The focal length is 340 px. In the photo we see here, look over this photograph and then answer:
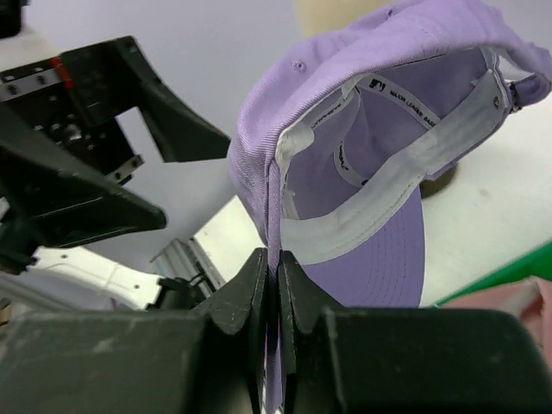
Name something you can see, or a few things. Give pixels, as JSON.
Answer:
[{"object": "lilac fabric", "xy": [345, 112]}]

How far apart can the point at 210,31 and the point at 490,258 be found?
684 mm

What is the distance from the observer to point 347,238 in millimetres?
196

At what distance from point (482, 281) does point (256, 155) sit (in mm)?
414

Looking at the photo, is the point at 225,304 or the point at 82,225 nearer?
the point at 225,304

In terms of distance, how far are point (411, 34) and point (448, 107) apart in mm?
87

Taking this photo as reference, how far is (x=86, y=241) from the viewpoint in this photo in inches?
7.95

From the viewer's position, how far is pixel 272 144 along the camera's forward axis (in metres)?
0.119

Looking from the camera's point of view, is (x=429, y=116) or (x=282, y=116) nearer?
(x=282, y=116)

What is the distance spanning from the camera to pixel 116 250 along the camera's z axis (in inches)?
33.35

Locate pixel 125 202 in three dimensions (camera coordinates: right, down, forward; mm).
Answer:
(-80, -2, 183)

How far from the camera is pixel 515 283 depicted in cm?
41.9

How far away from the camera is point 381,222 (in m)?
0.202

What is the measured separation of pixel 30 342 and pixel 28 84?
9.64 inches

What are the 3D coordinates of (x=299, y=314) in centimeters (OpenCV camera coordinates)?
(0.6, 2.4, 7.4)

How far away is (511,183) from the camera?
1.765 ft

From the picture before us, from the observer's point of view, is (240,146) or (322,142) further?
(322,142)

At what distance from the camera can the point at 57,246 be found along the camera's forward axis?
203 mm
